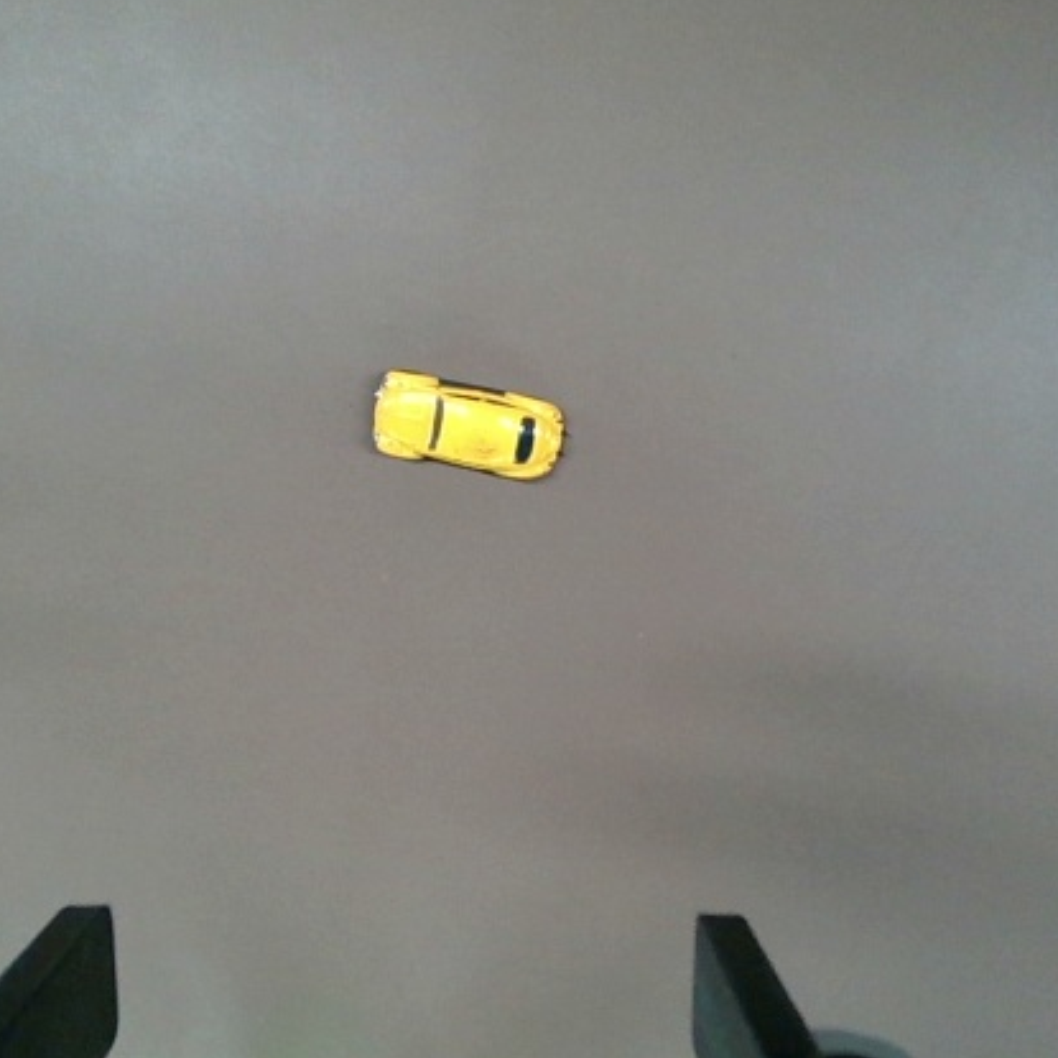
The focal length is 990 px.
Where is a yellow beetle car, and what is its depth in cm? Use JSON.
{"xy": [429, 419], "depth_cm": 54.6}
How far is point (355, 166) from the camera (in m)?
0.548
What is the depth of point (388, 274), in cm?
56.0
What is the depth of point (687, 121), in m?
0.533
